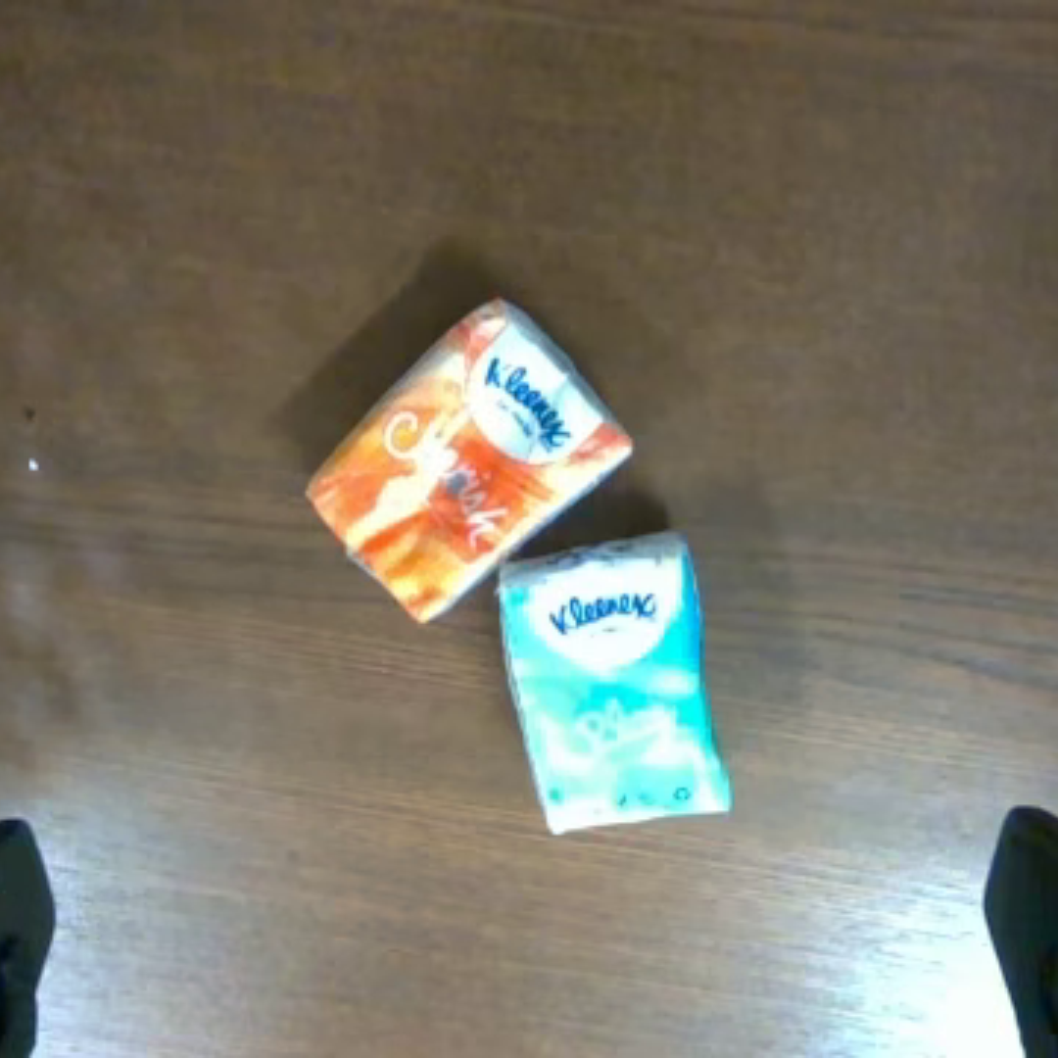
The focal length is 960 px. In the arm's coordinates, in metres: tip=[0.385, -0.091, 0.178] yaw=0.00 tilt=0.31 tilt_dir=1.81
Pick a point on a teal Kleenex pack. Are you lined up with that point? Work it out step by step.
Teal Kleenex pack: pixel (598, 603)
Going straight down, the gripper lands at: (569, 564)
Error right in the picture ≈ 0.008 m
Error up in the picture ≈ -0.010 m
Picture right, in the arm's axes = (cos(yaw), sin(yaw)) = (cos(0.00), sin(0.00)) = (1.000, 0.000)
Picture up, in the arm's axes = (-sin(yaw), cos(yaw)) = (0.000, 1.000)
Move = error right * picture right + error up * picture up = 0.008 * (1.000, 0.000) + (-0.010) * (0.000, 1.000) = (0.008, -0.010) m
Target = tip + move = (0.385, -0.091) + (0.008, -0.010) = (0.393, -0.101) m
Length of the move = sqrt(0.008^2 + (-0.010)^2) = 0.013 m
Lined up (within 0.02 m)? 0.013 < 0.02, so yes
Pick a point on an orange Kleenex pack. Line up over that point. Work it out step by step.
Orange Kleenex pack: pixel (486, 442)
Going straight down, the gripper lands at: (569, 564)
Error right in the picture ≈ -0.022 m
Error up in the picture ≈ 0.032 m
Picture right, in the arm's axes = (cos(yaw), sin(yaw)) = (cos(0.00), sin(0.00)) = (1.000, 0.000)
Picture up, in the arm's axes = (-sin(yaw), cos(yaw)) = (0.000, 1.000)
Move = error right * picture right + error up * picture up = -0.022 * (1.000, 0.000) + 0.032 * (0.000, 1.000) = (-0.022, 0.032) m
Target = tip + move = (0.385, -0.091) + (-0.022, 0.032) = (0.363, -0.059) m
Length of the move = sqrt((-0.022)^2 + 0.032^2) = 0.039 m
Lined up already (within 0.02 m)? 0.039 >= 0.02, so no
